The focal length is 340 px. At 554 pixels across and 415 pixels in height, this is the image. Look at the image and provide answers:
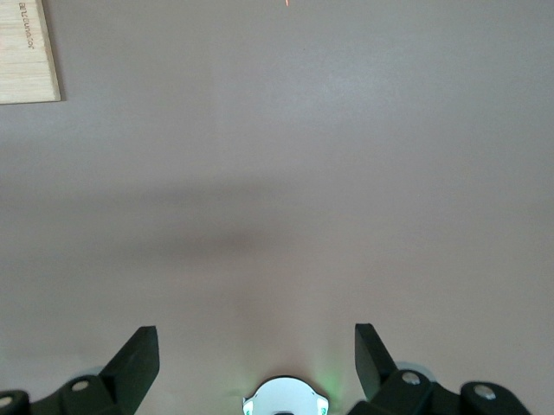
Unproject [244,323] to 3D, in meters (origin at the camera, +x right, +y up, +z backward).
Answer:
(-0.073, -0.242, -0.703)

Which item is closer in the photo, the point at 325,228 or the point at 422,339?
the point at 325,228

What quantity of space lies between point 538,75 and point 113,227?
824mm

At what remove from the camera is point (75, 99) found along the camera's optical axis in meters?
0.596

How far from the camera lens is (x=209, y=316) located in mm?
699

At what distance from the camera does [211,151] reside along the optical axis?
616mm

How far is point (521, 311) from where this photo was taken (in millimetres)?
687

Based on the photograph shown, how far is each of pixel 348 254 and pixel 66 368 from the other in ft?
2.194

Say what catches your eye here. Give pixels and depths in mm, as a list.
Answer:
- cutting board (26, 53): 567 mm

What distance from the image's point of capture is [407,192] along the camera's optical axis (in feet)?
2.066

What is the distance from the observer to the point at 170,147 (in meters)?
0.615

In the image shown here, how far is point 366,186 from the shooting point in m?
0.628

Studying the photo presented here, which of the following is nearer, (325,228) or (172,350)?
(325,228)

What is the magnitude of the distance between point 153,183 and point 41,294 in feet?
1.148

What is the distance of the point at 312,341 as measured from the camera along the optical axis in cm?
71.1

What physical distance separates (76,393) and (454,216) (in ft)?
2.202

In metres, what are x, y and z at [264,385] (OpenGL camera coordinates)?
(-0.032, -0.389, -0.733)

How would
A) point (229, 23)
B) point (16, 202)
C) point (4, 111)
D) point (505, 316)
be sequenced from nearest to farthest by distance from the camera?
point (229, 23) → point (4, 111) → point (16, 202) → point (505, 316)
